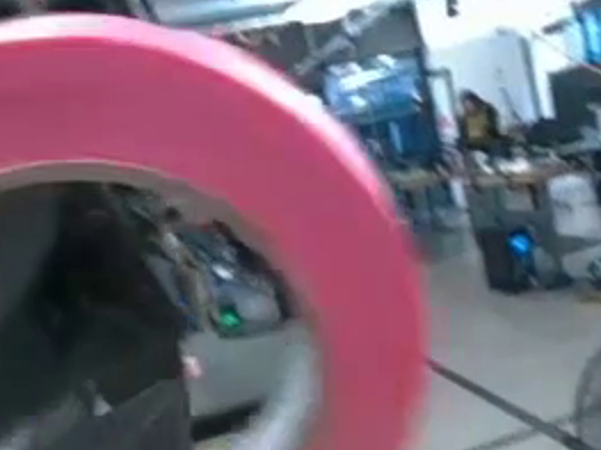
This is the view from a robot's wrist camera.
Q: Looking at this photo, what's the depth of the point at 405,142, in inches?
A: 236.5 in from the camera.
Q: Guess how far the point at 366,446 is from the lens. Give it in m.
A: About 0.139 m.
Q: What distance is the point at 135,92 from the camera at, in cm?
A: Looks like 11.7 cm.
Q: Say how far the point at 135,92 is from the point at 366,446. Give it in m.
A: Around 0.077 m, point to point.
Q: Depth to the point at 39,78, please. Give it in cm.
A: I'd say 11.6 cm.
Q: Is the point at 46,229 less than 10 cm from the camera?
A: No
